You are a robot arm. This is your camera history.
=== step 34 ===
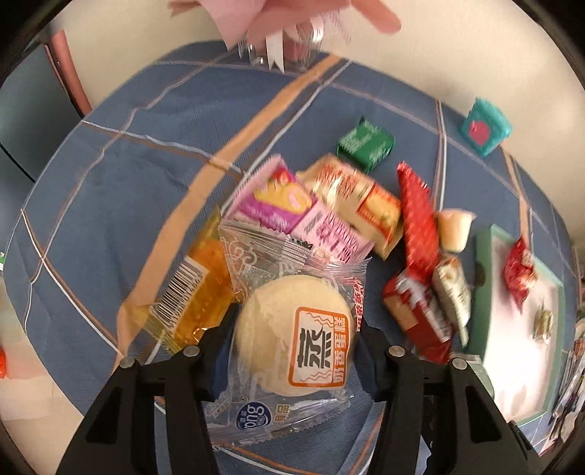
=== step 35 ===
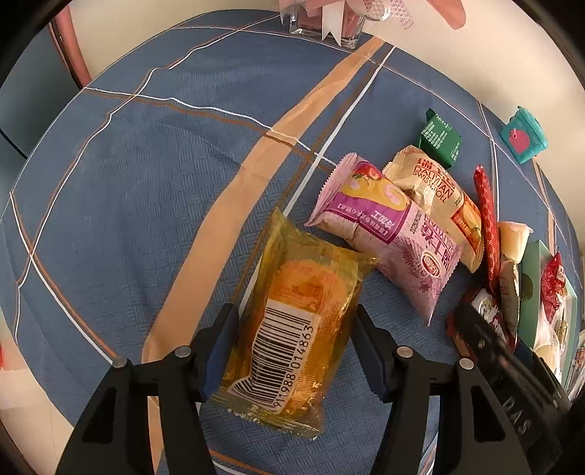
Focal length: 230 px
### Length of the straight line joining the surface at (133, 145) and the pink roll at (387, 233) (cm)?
20.5

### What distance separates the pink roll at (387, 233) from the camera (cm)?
10.3

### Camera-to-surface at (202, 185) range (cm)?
13.7

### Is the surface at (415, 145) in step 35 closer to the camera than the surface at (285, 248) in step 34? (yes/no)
no

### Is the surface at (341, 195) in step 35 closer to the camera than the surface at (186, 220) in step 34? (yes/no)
yes

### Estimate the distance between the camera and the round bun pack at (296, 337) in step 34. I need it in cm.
8.6

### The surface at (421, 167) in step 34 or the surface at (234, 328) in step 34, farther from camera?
surface at (421, 167) in step 34

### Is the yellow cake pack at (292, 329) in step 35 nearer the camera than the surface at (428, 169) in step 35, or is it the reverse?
yellow cake pack at (292, 329) in step 35

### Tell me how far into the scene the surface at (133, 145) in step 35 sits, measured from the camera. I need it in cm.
14.3

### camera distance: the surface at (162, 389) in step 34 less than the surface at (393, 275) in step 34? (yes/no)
yes

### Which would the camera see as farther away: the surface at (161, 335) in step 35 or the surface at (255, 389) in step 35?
surface at (161, 335) in step 35

